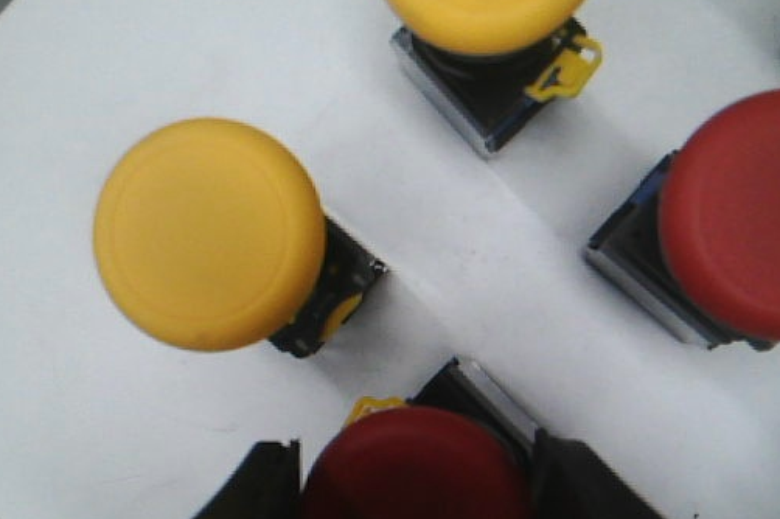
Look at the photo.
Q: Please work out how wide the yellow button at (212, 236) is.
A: 38 millimetres
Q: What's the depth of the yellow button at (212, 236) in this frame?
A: 122 millimetres
